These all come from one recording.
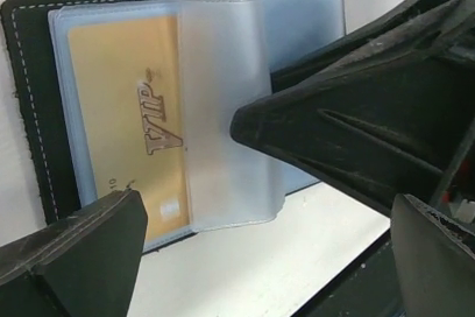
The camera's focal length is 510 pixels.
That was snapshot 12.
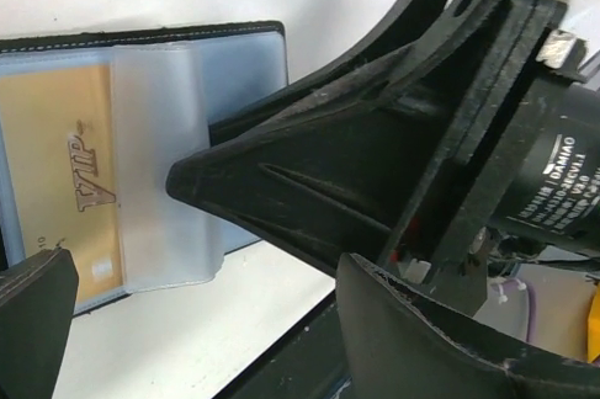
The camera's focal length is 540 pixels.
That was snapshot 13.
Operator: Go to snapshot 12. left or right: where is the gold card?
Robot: Left
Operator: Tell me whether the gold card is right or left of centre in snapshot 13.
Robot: Left
